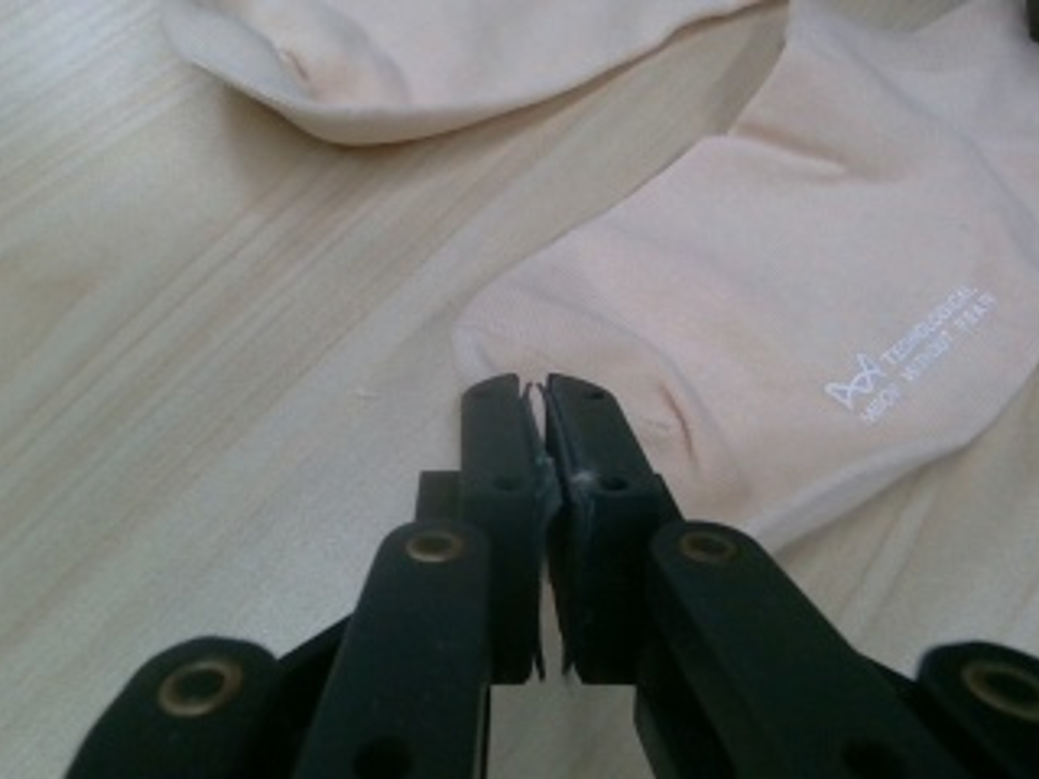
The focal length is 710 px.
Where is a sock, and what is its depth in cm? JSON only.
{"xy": [816, 300], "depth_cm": 14.0}
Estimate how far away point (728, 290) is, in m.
0.139
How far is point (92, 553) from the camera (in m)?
0.126
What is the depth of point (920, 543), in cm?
13.1
